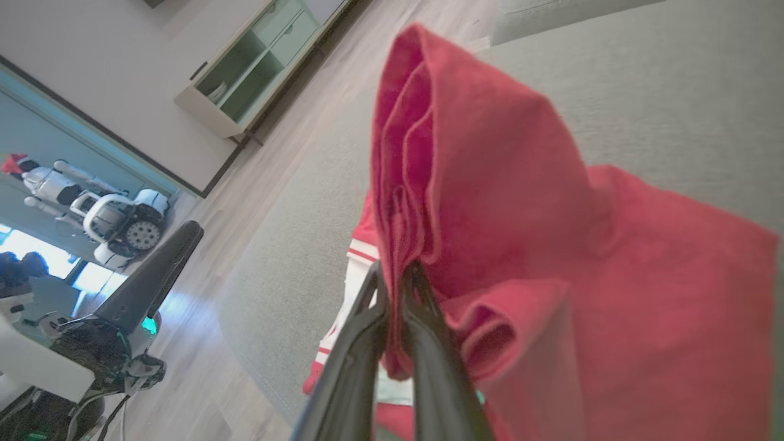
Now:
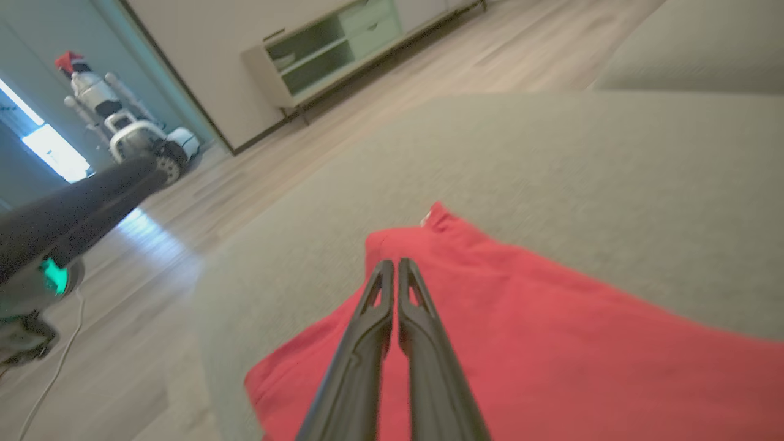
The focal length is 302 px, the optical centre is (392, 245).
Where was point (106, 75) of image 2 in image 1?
[55, 164]
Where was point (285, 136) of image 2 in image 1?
[244, 162]
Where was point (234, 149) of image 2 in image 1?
[201, 192]
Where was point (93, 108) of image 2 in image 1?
[55, 199]
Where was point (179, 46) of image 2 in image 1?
[113, 113]
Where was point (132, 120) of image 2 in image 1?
[96, 198]
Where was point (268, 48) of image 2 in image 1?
[198, 85]
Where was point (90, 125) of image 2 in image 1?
[58, 217]
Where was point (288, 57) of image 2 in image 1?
[220, 88]
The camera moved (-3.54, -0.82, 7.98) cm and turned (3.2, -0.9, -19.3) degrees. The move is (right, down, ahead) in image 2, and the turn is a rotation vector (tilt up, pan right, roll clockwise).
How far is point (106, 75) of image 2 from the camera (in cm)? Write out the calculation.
Match in image 1: (55, 164)
Lens distortion: too large to triangulate
Depth by eye ≈ 226.6 cm
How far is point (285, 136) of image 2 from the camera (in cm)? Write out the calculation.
Match in image 1: (244, 162)
Lens distortion: small
Without the rotation = (244, 162) rotated by (-3.2, 0.9, 19.3) degrees = (284, 138)
Shift in y = 138 − 136 = 2 px, too small to triangulate
Depth by eye ≈ 229.9 cm
